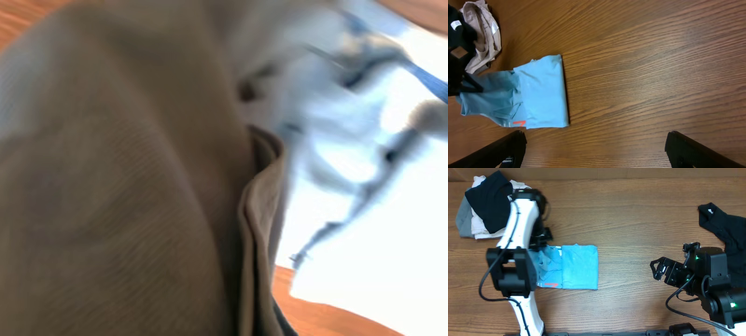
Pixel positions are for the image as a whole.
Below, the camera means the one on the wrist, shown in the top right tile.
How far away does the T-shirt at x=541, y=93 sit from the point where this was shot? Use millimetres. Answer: I'd say 428 mm.
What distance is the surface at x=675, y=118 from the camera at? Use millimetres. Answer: Approximately 289 mm.
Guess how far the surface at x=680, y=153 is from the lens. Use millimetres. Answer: Maybe 81 mm.
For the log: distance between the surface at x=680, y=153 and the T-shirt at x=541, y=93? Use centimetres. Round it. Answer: 40 cm
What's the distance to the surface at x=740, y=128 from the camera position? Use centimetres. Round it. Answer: The camera is 24 cm from the surface at x=740, y=128.
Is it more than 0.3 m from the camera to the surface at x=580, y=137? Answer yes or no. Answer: yes
